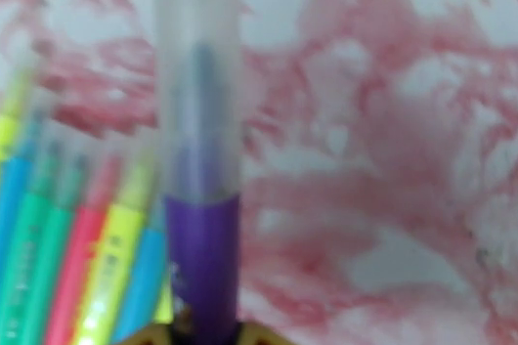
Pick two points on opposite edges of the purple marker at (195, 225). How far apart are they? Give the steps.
Real span: about 1.3 cm
Edge pixels: (166, 227), (239, 224)
Span in the image = sqrt((239 - 166)^2 + (227 - 224)^2) = 73 px
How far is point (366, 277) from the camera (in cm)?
16.5
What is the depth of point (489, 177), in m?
0.163
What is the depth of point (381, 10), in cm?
18.0
